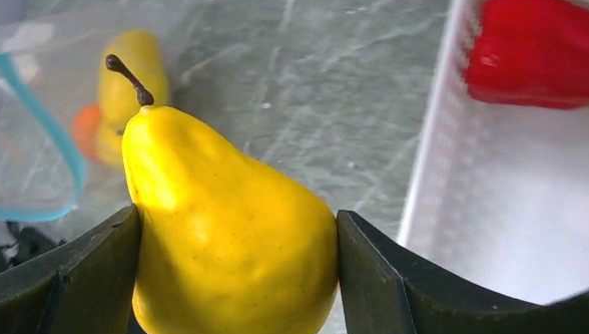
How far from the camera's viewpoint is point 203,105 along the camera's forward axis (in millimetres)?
487

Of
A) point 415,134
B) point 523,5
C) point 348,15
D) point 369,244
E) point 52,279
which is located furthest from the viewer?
point 348,15

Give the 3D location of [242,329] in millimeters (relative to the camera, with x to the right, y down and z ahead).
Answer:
(-15, 46, 122)

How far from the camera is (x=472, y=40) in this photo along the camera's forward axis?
0.308 meters

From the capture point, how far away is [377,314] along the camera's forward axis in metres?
0.097

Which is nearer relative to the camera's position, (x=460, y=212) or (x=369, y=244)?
(x=369, y=244)

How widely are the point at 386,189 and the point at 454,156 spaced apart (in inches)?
2.50

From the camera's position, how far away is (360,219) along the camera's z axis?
0.130m

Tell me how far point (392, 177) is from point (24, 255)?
537 millimetres

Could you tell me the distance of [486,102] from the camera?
0.351 meters

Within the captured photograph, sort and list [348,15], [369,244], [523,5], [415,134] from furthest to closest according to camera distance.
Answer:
[348,15] → [415,134] → [523,5] → [369,244]

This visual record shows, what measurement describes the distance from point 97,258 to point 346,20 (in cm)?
36.8

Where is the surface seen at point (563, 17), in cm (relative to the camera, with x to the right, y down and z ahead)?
(16.9, -9.4, 28.5)

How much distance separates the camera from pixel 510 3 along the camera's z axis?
11.50 inches

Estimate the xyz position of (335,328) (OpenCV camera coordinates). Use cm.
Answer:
(3.6, 14.5, 39.7)

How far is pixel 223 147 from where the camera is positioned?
0.460ft

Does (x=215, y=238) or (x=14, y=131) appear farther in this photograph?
(x=14, y=131)

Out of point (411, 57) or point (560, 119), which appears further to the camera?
point (411, 57)

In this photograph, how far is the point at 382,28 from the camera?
1.309 feet

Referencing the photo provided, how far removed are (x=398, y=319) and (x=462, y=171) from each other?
29.7 cm

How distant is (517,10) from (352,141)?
16.5cm

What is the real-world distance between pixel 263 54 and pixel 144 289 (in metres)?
0.360

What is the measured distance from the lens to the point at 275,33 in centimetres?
45.1
